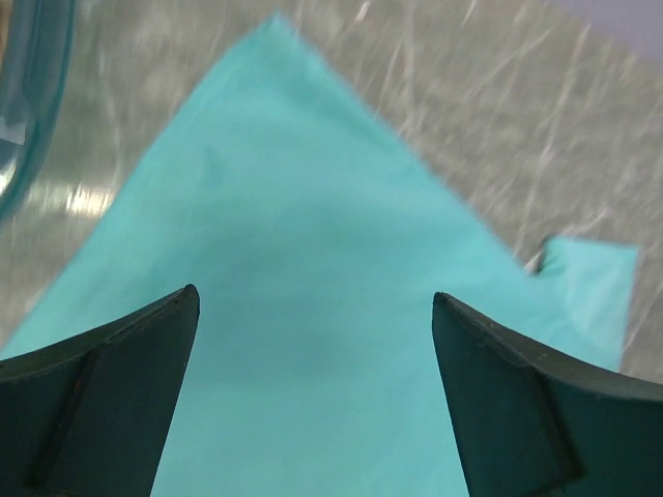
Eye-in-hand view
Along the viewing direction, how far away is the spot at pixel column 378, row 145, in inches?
About 13.0 in from the camera.
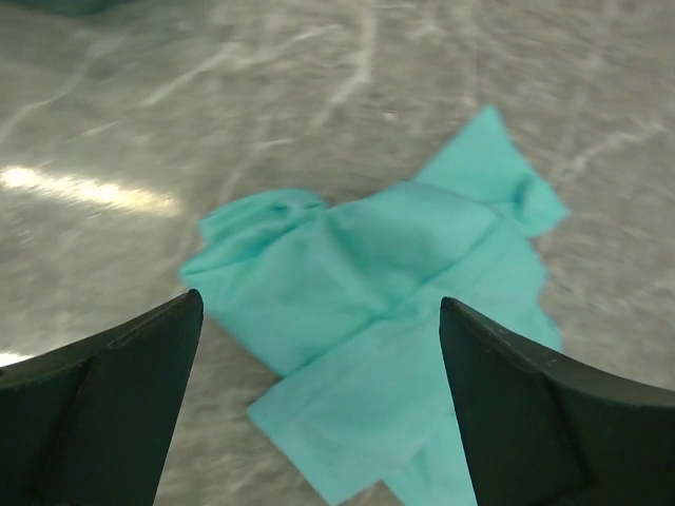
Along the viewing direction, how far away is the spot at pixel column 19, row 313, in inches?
About 10.4 in from the camera.
